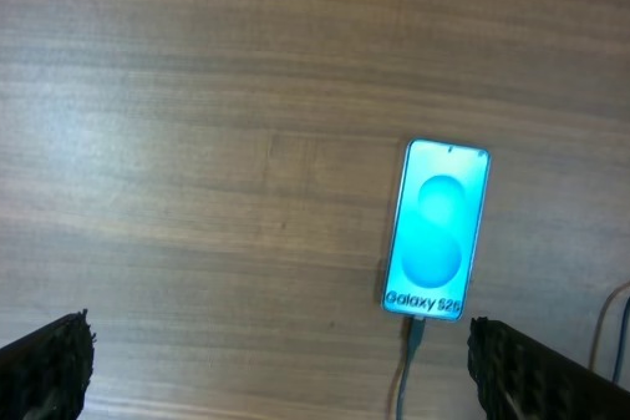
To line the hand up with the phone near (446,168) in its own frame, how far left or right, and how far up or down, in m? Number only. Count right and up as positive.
[+0.131, -0.053]
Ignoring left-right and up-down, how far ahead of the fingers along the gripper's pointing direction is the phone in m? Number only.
0.239
